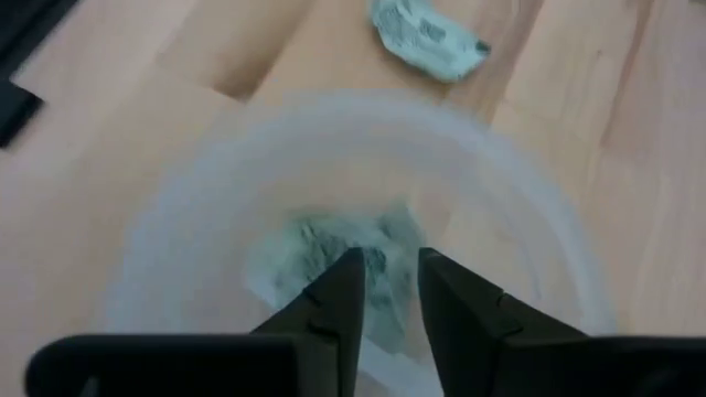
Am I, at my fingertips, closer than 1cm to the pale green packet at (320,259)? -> No
